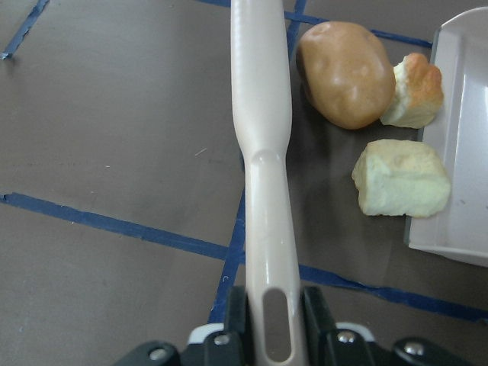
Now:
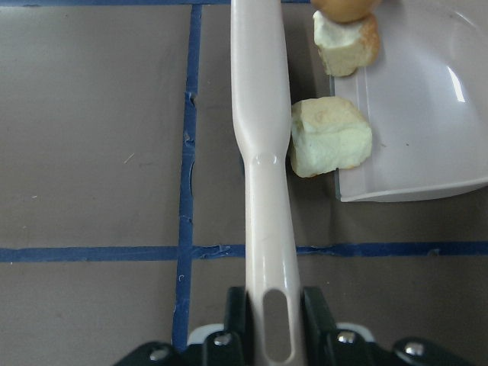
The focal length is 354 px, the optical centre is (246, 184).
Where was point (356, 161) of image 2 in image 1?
[426, 212]
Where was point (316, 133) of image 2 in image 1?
[391, 176]
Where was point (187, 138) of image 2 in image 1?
hidden
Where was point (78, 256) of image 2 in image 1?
[134, 232]
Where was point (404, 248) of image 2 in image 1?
[453, 310]
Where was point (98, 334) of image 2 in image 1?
[136, 311]
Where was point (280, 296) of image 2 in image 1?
moved
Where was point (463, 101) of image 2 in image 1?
out of view
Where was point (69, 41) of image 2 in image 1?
[169, 29]
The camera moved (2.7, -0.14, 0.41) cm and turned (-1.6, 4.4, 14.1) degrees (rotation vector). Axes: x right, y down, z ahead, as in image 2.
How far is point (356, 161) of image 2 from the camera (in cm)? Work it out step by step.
Same point in image 1: (426, 212)
Lens distortion: small
With the camera's turn undone = (426, 212) rotated by (1.6, -4.4, -14.1) degrees = (393, 162)
Shift in x = 393 - 356 = 37 px
Pixels from centre = 393 - 246 = 147 px
Depth = (focal length · move right - pixels from centre · move ahead) / shift = (354 · 2.7 - 147 · 0.41) / 37 = (955.8 - 60.27) / 37 = 895.53 / 37 = 24.2 cm
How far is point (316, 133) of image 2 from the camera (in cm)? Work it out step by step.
Same point in image 1: (391, 176)
Lens distortion: small
With the camera's turn undone = (391, 176) rotated by (1.6, -4.4, -14.1) degrees = (353, 136)
Shift in x = 353 - 316 = 37 px
Pixels from centre = 353 - 246 = 107 px
Depth = (focal length · move right - pixels from centre · move ahead) / shift = (354 · 2.7 - 107 · 0.41) / 37 = (955.8 - 43.87) / 37 = 911.93 / 37 = 24.6 cm
